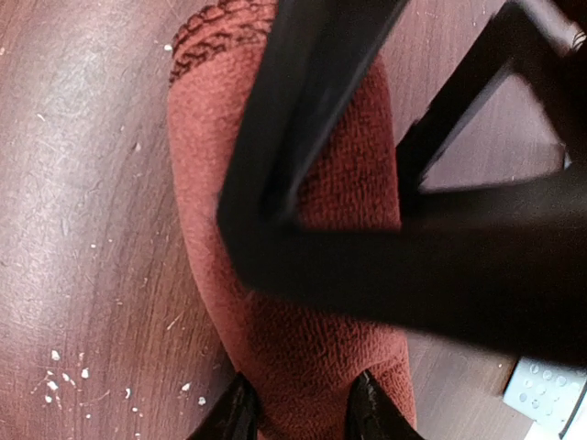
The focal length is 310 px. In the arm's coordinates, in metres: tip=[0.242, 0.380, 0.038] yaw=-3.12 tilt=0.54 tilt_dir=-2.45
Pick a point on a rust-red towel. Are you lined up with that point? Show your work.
Rust-red towel: pixel (303, 357)
Spot straight below the gripper: (303, 384)
Gap right in the picture ~ -0.008 m
Gap up in the picture ~ 0.022 m
Picture right, in the arm's axes = (cos(yaw), sin(yaw)) = (cos(-3.12), sin(-3.12)) = (-1.000, -0.022)
Picture up, in the arm's axes = (-sin(yaw), cos(yaw)) = (0.022, -1.000)
Move = gap right * picture right + gap up * picture up = -0.008 * (-1.000, -0.022) + 0.022 * (0.022, -1.000) = (0.008, -0.022) m
Goal = tip + move = (0.242, 0.380) + (0.008, -0.022) = (0.250, 0.358) m
Length of the move = sqrt(0.008**2 + (-0.022)**2) = 0.023 m
Lined up (within 0.02 m)? 0.023 >= 0.02, so no
